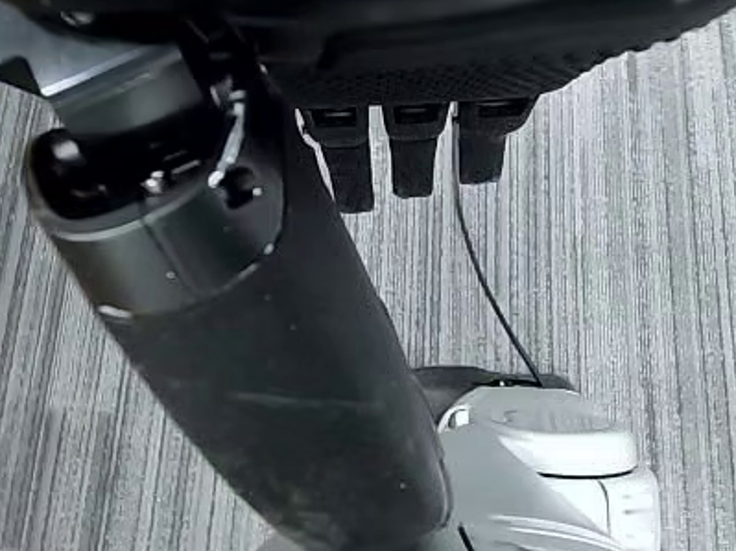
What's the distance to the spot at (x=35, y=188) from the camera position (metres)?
0.069 m

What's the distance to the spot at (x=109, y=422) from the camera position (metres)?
0.595 m

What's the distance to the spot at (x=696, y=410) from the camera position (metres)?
0.578 m

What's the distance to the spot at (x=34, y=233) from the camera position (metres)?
0.633 m

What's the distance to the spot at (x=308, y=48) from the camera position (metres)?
0.061 m

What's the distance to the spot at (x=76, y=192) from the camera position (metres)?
0.070 m

